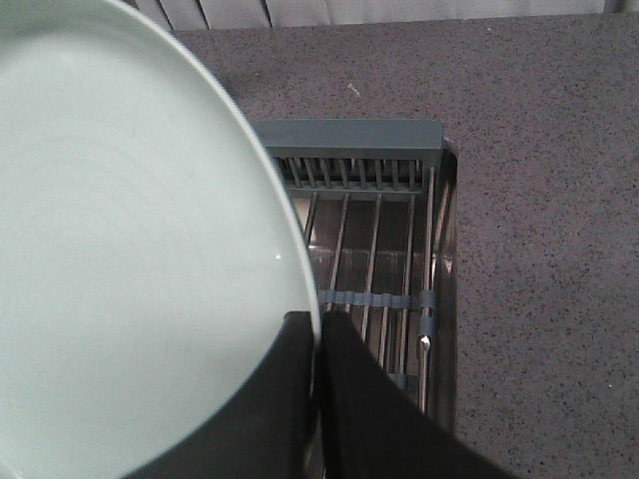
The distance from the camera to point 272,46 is 22.6 in.
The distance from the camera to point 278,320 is 5.4 in.
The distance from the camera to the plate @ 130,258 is 5.8 in.
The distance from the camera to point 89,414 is 6.2 in.
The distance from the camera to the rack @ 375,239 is 19.4 in.
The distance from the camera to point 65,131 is 5.9 in.
